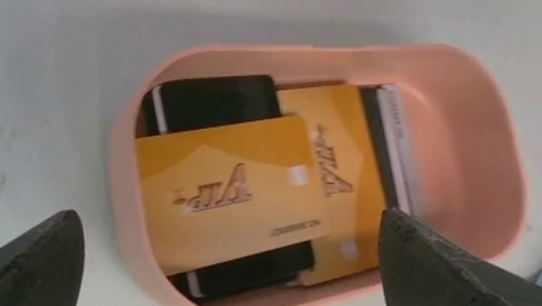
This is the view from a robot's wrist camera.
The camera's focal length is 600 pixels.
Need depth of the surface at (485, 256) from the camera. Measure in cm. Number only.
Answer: 27.4
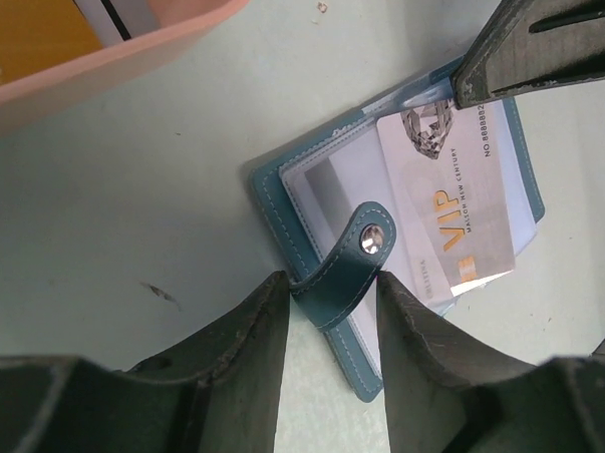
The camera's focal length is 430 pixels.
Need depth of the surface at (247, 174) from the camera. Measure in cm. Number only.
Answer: 14.6
